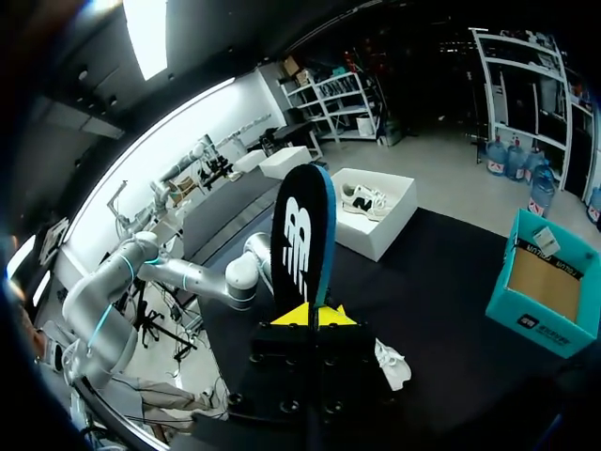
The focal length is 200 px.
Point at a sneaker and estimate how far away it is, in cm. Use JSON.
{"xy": [366, 201], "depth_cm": 76.9}
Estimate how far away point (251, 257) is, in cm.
55.9
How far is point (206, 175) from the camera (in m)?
3.421
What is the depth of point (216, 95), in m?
3.309
